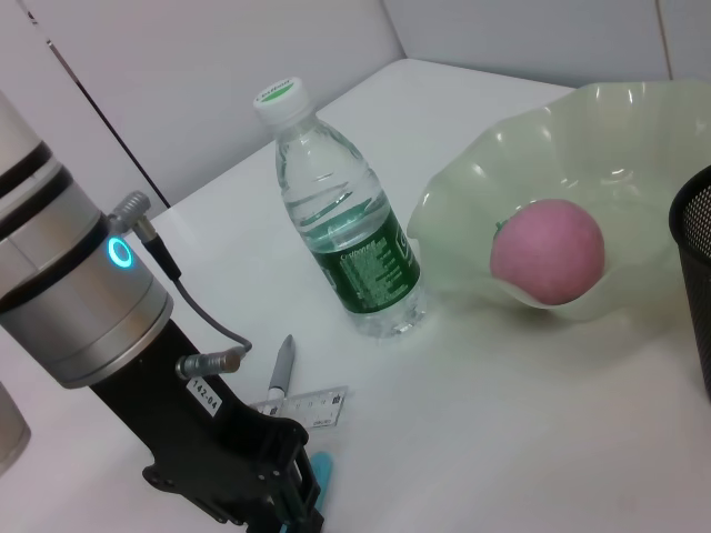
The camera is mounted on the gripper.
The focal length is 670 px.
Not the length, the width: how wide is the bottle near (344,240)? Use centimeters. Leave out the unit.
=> 5.9
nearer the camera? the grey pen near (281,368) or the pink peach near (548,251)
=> pink peach
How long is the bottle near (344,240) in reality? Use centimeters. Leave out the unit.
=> 17.9
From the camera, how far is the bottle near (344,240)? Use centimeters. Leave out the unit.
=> 40.7
